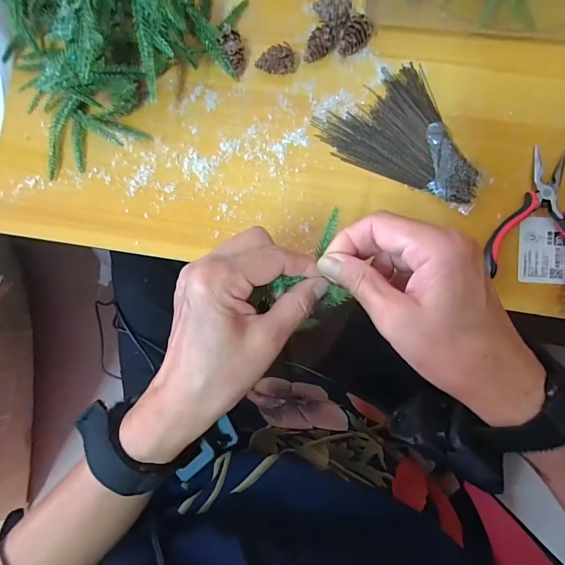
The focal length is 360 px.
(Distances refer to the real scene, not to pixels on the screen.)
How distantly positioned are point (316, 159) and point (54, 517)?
331mm

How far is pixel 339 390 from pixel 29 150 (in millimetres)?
393

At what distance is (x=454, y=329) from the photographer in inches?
6.99

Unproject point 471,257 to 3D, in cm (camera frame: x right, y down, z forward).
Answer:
(9.5, -1.3, 18.3)

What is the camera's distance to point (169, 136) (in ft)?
1.147

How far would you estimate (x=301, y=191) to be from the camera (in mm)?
341

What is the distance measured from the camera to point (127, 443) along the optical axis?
0.674 ft

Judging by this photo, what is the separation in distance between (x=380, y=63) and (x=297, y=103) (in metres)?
0.085

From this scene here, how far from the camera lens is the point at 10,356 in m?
0.628

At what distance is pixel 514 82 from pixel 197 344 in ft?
1.202

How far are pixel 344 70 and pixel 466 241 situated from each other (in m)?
0.240

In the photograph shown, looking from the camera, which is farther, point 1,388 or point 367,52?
point 1,388

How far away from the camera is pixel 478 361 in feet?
0.578

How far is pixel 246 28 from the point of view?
13.72 inches

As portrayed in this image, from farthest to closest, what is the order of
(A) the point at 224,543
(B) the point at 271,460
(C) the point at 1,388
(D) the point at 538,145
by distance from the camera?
(C) the point at 1,388
(D) the point at 538,145
(B) the point at 271,460
(A) the point at 224,543

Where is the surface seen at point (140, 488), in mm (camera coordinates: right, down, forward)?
(-83, 120, 212)

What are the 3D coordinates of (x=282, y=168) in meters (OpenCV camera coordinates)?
(0.000, -0.107, 0.343)

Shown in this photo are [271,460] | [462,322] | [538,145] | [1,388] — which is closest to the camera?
[462,322]

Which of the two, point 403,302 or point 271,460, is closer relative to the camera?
point 403,302

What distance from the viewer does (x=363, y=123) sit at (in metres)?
0.338

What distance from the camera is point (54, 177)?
0.352 meters

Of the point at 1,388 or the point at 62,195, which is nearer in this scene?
the point at 62,195

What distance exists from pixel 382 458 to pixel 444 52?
366 mm
